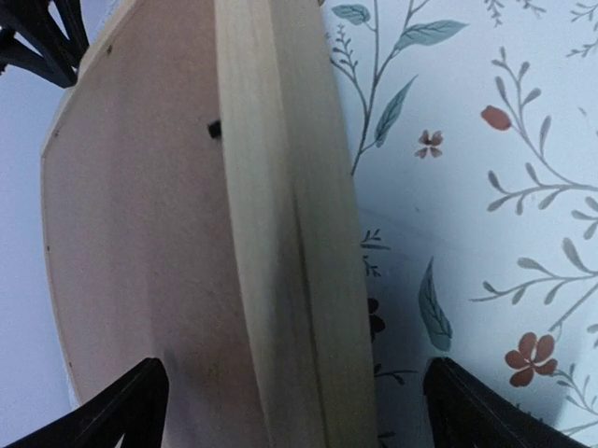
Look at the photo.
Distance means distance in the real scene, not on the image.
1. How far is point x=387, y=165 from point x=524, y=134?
0.051 m.
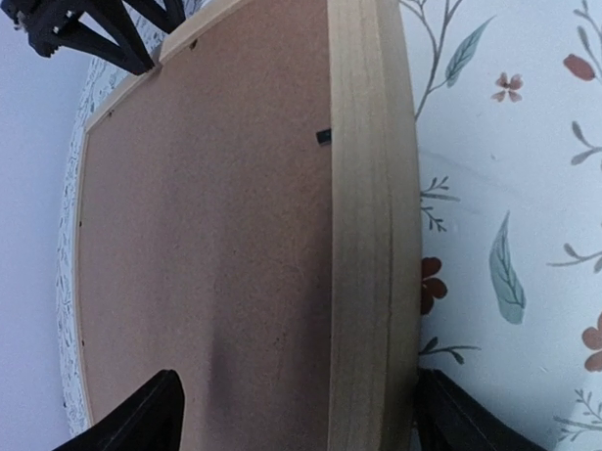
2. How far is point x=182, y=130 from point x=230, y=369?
0.129 m.
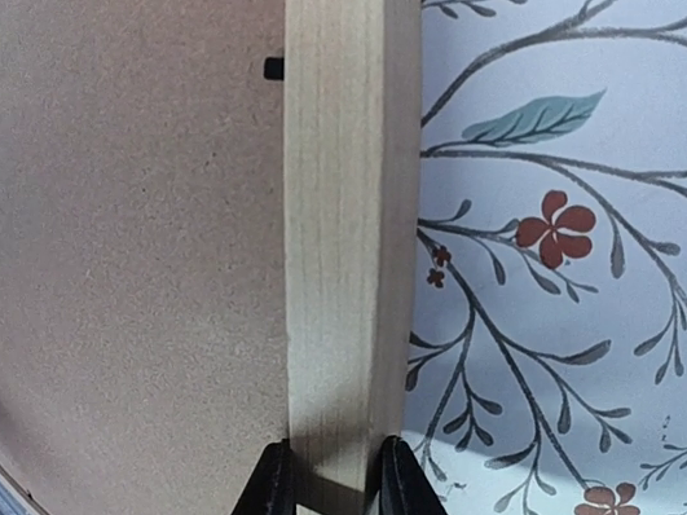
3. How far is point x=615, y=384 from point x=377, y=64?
0.083 m.
